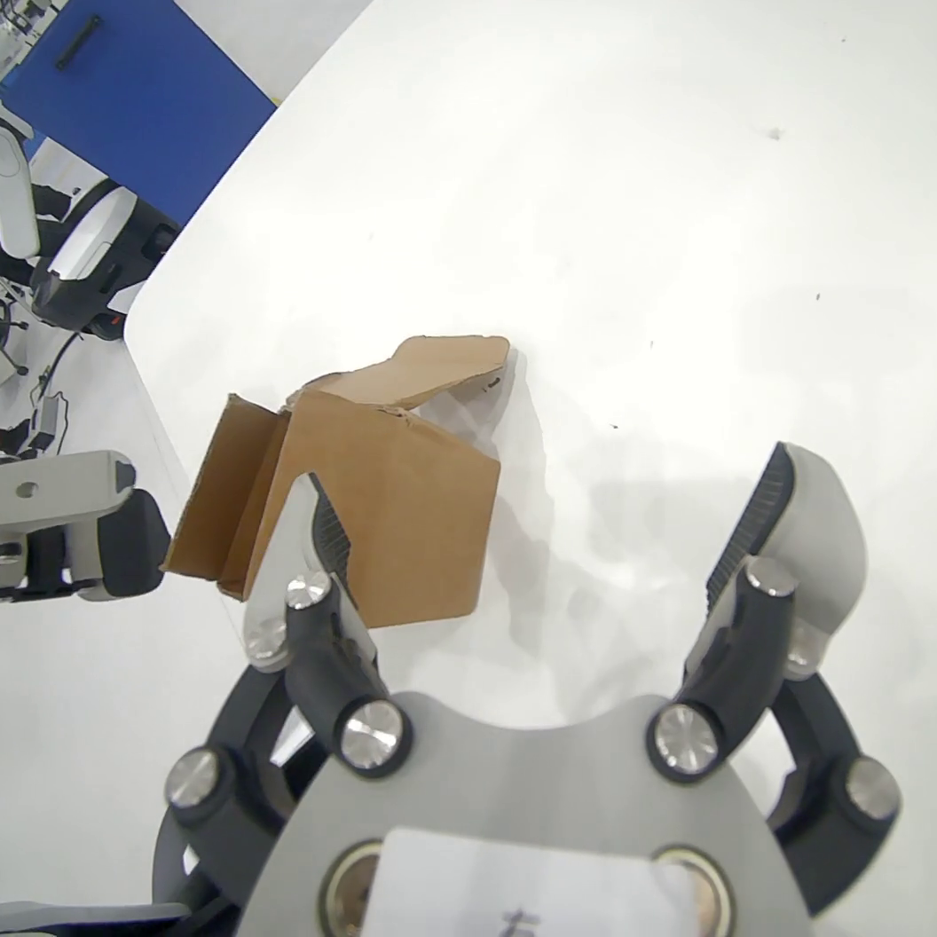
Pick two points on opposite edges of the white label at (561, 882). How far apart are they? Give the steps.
Real size ~ 3.4 cm
Endpoints: (374, 882), (691, 882)
Size in the image = 691 - 374 = 317 px
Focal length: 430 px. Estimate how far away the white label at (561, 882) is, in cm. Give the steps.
Depth = focal length * real size / size in the image = 430 * 3.4 / 317 = 4.6 cm
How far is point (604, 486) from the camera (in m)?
0.21
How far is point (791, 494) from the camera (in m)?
0.08
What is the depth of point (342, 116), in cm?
39.2
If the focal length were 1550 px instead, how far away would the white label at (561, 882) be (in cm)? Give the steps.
Depth = focal length * real size / size in the image = 1550 * 3.4 / 317 = 16.6 cm
